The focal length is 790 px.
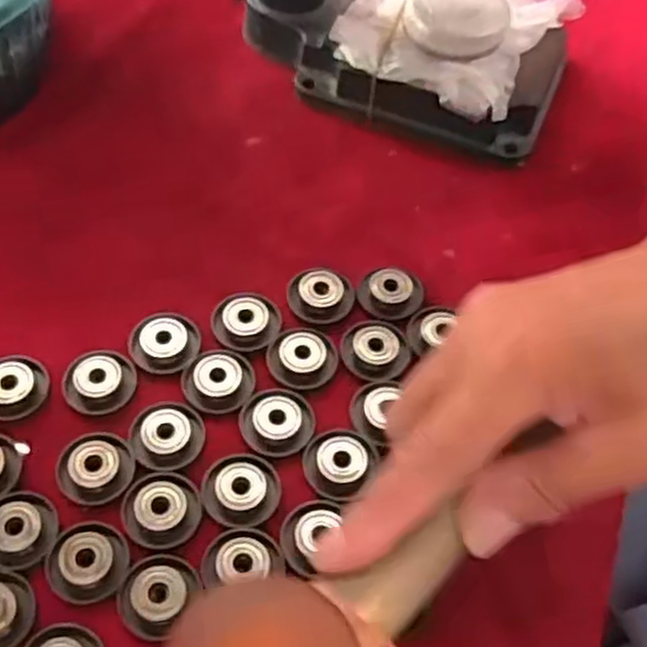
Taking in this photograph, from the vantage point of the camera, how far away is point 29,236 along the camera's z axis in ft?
1.334

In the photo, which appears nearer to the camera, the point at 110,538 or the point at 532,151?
the point at 110,538

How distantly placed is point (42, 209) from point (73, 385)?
0.111 m

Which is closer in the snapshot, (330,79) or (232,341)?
(232,341)

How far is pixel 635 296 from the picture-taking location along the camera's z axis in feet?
0.816

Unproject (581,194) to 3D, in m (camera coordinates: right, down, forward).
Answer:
(0.142, -0.071, 0.445)

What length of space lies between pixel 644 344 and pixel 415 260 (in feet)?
0.624

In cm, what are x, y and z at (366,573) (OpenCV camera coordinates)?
(1.3, 7.8, 24.5)

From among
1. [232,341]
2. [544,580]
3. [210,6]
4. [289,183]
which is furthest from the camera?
[210,6]

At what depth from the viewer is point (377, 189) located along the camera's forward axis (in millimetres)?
446

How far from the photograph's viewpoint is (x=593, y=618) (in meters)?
0.310

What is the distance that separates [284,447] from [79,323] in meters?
0.122

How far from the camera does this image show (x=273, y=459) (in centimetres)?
34.8

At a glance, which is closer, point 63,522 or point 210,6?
point 63,522

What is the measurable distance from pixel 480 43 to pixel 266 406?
0.806 ft

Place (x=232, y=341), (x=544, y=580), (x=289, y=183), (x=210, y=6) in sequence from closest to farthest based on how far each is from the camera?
(x=544, y=580), (x=232, y=341), (x=289, y=183), (x=210, y=6)

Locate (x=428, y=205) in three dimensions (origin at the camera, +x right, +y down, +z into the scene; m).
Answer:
(0.058, -0.065, 0.443)

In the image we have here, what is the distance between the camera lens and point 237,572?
1.030ft

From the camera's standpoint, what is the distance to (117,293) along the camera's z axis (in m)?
0.389

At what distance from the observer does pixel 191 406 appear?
359 mm

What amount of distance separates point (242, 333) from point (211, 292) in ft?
0.101

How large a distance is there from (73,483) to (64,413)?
36mm

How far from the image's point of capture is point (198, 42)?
50.9 centimetres
